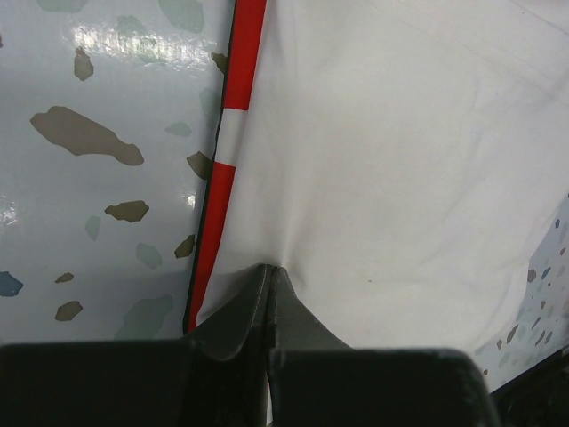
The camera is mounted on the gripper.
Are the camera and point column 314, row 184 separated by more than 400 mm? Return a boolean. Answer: false
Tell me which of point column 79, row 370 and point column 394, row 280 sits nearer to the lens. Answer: point column 79, row 370
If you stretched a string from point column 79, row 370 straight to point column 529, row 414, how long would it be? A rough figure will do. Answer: 471 mm
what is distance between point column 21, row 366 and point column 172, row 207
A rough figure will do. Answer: 97 mm
